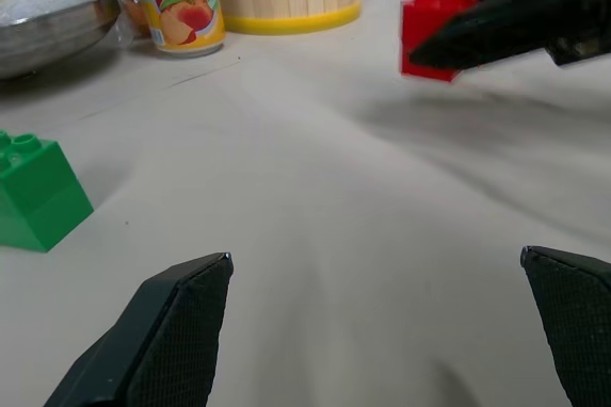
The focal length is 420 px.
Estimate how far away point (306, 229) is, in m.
0.180
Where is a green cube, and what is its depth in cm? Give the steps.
Position in the image: (44, 199)
Edges: (46, 141), (46, 250)
Span in pixels = 250 - 141 = 109 px
Physical span ≈ 4.7 cm
Distance = focal length × physical span / span in pixels = 420 × 4.7 / 109 = 18.1 cm
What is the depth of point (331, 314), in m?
0.146
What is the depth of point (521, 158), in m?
0.216
